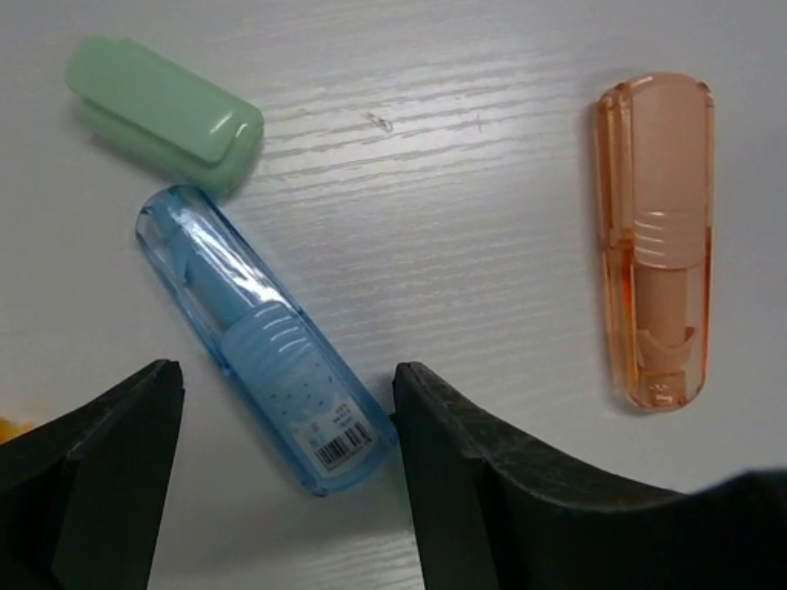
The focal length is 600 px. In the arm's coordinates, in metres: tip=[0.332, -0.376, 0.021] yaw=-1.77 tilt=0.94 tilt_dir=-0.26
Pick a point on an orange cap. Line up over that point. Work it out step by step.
Orange cap: pixel (654, 235)
Where the gripper would land: (285, 372)
Gap right in the image ≈ 0.090 m
Gap up in the image ≈ 0.034 m
Image right, in the arm's axes = (cos(yaw), sin(yaw)) = (cos(-1.77), sin(-1.77)) = (-0.198, -0.980)
Image up, in the arm's axes = (-sin(yaw), cos(yaw)) = (0.980, -0.198)
Move = gap right * image right + gap up * image up = 0.090 * (-0.198, -0.980) + 0.034 * (0.980, -0.198) = (0.016, -0.095) m
Target = tip + move = (0.332, -0.376) + (0.016, -0.095) = (0.348, -0.471) m
Distance to move = sqrt(0.016^2 + (-0.095)^2) = 0.096 m
Lined up before the move (within 0.02 m)? 0.096 >= 0.02, so no
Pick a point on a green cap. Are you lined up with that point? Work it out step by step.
Green cap: pixel (166, 109)
Where the gripper would land: (285, 372)
Gap right in the image ≈ -0.028 m
Gap up in the image ≈ 0.062 m
Image right, in the arm's axes = (cos(yaw), sin(yaw)) = (cos(-1.77), sin(-1.77)) = (-0.198, -0.980)
Image up, in the arm's axes = (-sin(yaw), cos(yaw)) = (0.980, -0.198)
Move = gap right * image right + gap up * image up = -0.028 * (-0.198, -0.980) + 0.062 * (0.980, -0.198) = (0.066, 0.015) m
Target = tip + move = (0.332, -0.376) + (0.066, 0.015) = (0.398, -0.361) m
Distance to move = sqrt(0.066^2 + 0.015^2) = 0.068 m
Lined up (within 0.02 m)? 0.068 >= 0.02, so no
